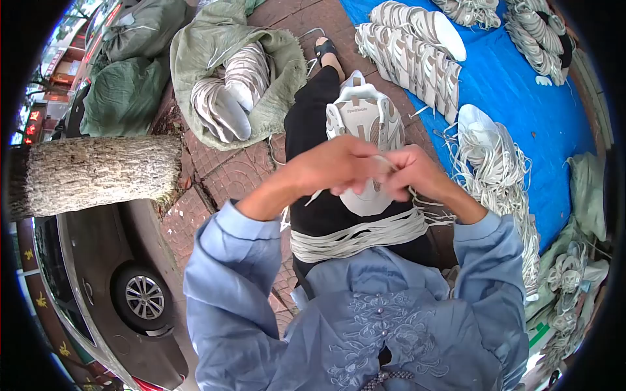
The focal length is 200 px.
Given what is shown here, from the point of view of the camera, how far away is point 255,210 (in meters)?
0.210

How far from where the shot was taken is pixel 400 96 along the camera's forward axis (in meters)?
0.639

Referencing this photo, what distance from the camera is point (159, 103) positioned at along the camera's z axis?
2.948 feet

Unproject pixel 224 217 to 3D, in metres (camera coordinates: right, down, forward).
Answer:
(-0.103, 0.027, 0.213)

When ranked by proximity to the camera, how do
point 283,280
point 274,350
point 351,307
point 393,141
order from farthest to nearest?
point 283,280 → point 393,141 → point 351,307 → point 274,350

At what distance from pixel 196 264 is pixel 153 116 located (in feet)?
4.144

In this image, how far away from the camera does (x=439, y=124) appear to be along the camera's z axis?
1.993 feet

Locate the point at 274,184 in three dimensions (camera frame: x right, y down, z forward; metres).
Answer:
(-0.040, -0.010, 0.198)

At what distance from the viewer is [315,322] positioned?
22.6 cm

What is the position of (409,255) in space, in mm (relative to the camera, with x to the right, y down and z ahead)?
(381, 243, 703)

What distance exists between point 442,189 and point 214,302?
321 millimetres

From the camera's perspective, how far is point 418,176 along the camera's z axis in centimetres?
21.6

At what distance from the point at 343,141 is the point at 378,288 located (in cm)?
26.5

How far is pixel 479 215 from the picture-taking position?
210 mm

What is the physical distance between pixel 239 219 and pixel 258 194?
38 mm

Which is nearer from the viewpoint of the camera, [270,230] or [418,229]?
[270,230]

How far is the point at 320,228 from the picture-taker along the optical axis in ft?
1.295

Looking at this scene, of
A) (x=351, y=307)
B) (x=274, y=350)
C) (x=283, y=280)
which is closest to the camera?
(x=274, y=350)

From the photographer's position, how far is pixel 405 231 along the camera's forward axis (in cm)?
33.2

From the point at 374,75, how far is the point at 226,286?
31.05 inches

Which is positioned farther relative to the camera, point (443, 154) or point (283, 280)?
point (283, 280)

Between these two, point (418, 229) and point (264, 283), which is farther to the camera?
point (418, 229)

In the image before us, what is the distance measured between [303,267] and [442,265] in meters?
0.630
